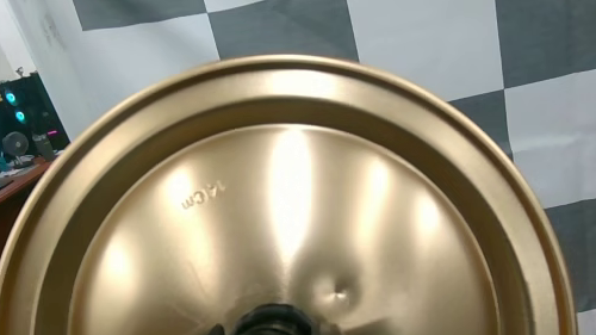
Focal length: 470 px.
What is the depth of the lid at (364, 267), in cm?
14.5
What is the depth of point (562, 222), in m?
0.581
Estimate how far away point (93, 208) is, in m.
0.148
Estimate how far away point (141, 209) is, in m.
0.150
